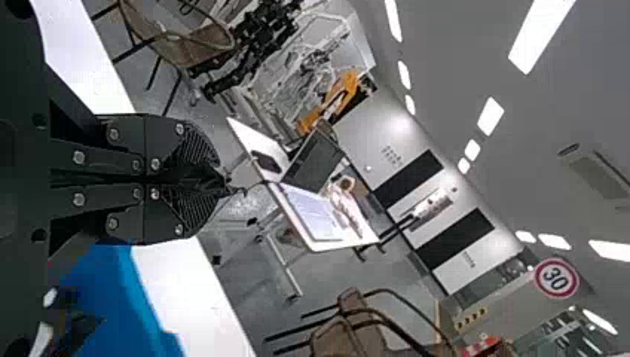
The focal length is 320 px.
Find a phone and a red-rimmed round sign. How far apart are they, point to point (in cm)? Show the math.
Phone: pixel (268, 162), depth: about 118.5 cm
Red-rimmed round sign: pixel (556, 277), depth: about 386.5 cm
Offset in the image plane: about 330.1 cm
Depth offset = 386.5 - 118.5 = 268.0 cm
Distance = sqrt(offset in the image plane^2 + depth offset^2) = sqrt(330.1^2 + 268.0^2) = 425.2 cm
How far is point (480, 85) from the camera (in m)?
4.473
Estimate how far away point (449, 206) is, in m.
8.952
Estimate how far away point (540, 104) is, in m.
3.521
